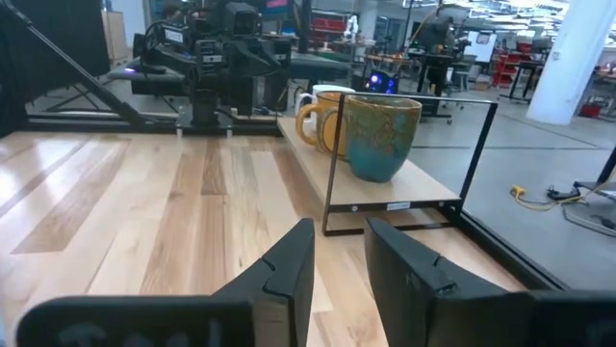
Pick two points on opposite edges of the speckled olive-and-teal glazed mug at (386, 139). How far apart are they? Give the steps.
True size: about 9.0 cm
Edges: (347, 137), (412, 141)
Apparent size = sqrt((412 - 347)^2 + (141 - 137)^2) = 65 px
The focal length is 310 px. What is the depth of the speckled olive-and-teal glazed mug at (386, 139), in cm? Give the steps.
Depth = focal length * true size / apparent size = 310 * 9.0 / 65 = 42.9 cm
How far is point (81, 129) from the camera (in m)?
0.66
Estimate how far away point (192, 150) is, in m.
0.62
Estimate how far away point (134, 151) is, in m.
0.59
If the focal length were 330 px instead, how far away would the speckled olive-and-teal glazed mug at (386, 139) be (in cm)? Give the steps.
Depth = focal length * true size / apparent size = 330 * 9.0 / 65 = 45.7 cm
